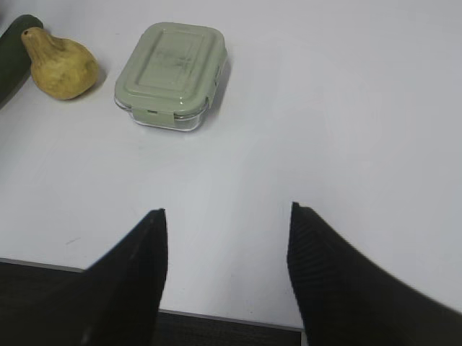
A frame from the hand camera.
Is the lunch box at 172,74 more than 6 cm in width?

yep

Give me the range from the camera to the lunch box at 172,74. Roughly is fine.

39 cm

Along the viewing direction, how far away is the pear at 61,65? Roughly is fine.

40 cm

